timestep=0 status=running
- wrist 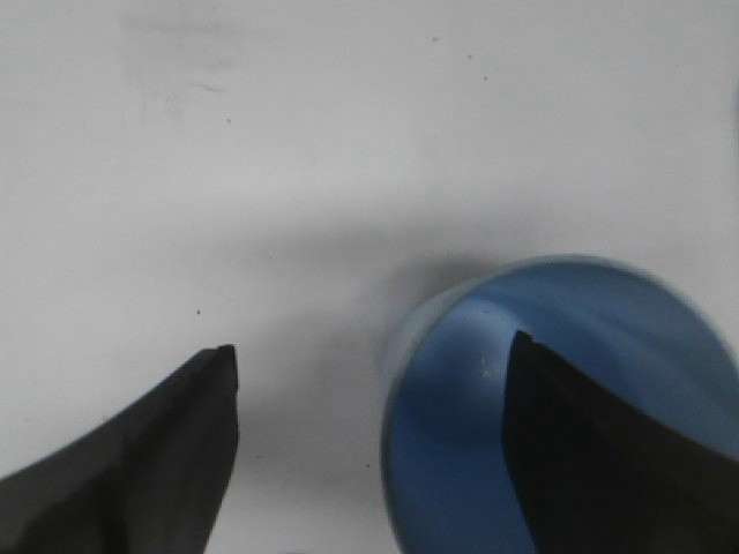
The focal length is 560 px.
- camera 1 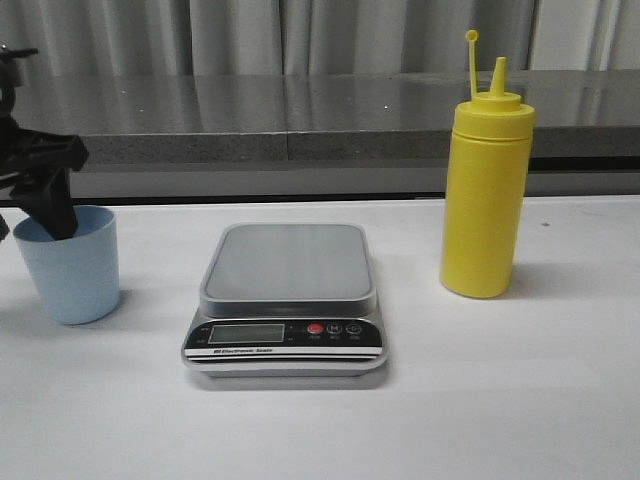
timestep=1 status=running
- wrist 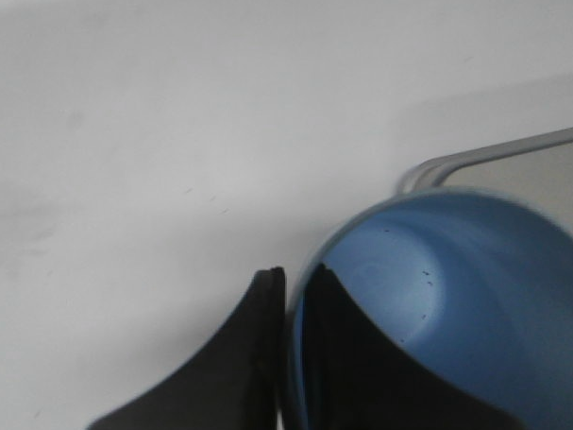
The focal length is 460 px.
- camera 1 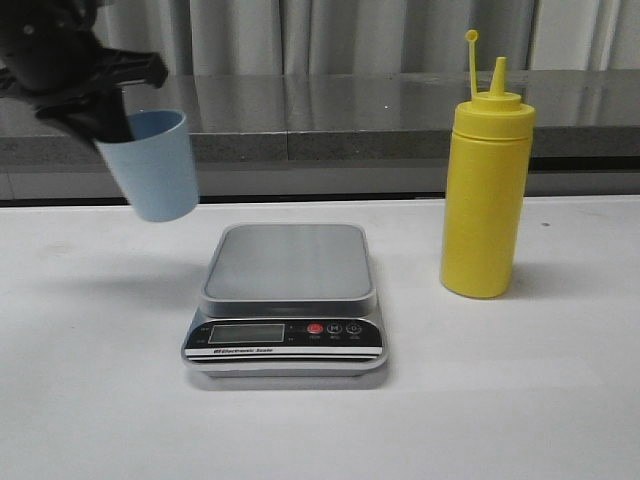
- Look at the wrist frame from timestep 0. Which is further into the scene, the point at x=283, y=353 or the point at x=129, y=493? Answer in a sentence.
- Ranking the point at x=283, y=353 and the point at x=129, y=493 by depth, the farther comes out as the point at x=283, y=353.
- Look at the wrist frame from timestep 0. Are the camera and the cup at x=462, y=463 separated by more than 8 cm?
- yes
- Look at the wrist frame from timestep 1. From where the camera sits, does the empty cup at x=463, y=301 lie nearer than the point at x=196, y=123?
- yes
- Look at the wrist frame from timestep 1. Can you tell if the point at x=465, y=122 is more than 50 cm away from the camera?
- no
